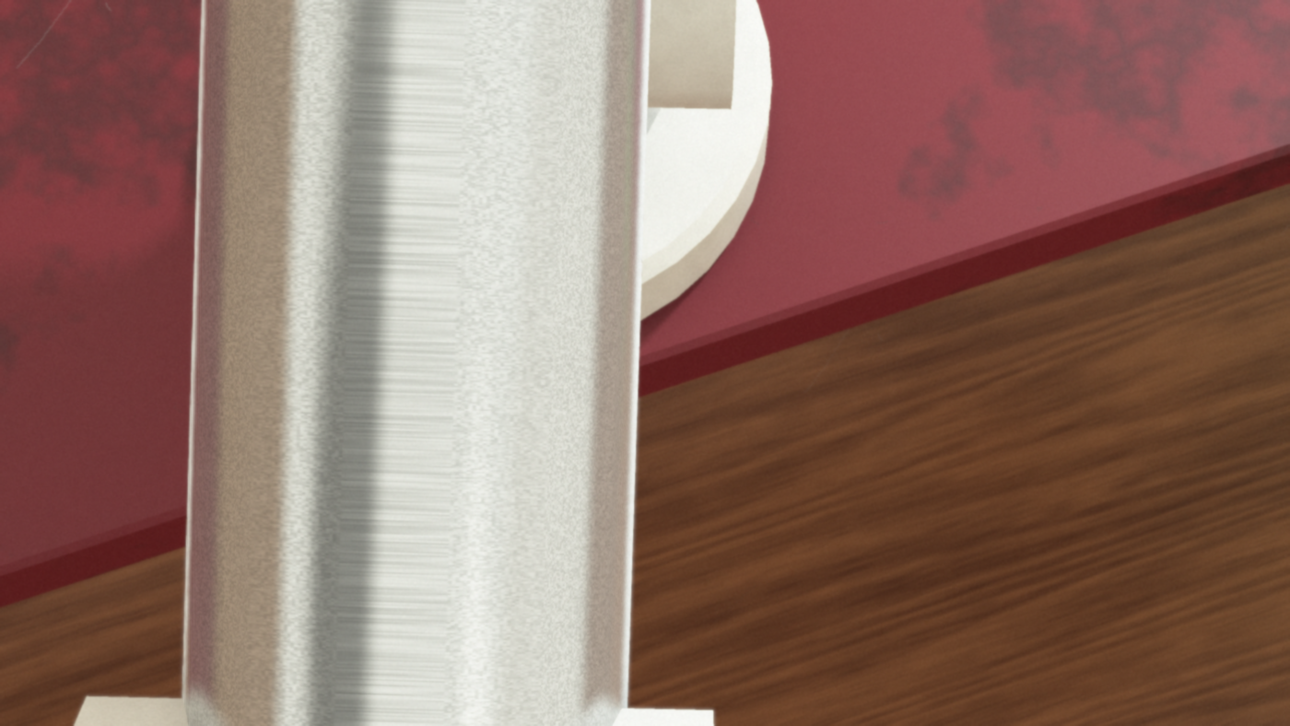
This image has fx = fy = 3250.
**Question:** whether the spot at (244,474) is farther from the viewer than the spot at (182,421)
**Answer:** Nope

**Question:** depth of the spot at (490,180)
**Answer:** 0.539 m

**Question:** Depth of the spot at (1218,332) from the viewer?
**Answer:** 1.760 m

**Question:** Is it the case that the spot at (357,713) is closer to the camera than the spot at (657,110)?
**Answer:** Yep

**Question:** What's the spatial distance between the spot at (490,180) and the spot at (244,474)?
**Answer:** 0.065 m

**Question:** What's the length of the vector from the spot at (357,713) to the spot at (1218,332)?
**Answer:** 1.274 m

